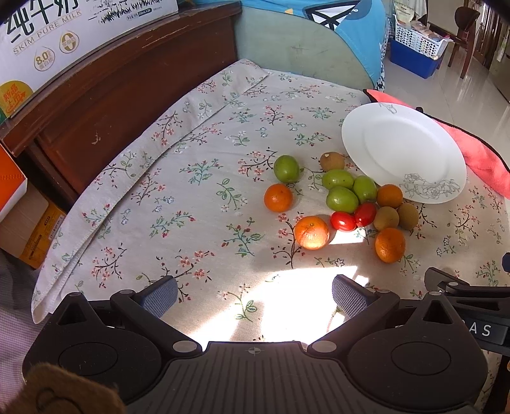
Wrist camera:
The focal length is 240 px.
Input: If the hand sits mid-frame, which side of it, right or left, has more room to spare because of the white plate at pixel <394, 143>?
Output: Left.
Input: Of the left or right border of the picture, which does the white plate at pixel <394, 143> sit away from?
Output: Left.
